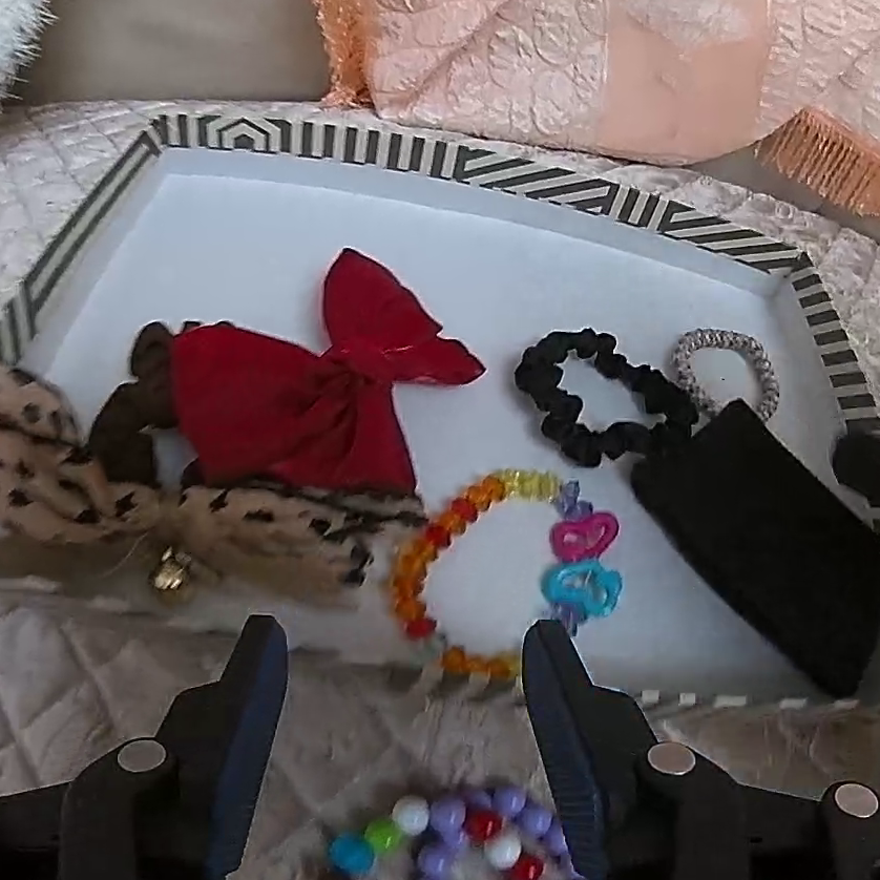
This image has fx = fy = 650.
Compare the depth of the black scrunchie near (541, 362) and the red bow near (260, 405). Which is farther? the black scrunchie
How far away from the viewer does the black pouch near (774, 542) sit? ~18.6 cm
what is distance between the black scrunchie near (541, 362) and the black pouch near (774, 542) ~10.4 cm
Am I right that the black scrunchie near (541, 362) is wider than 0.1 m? no
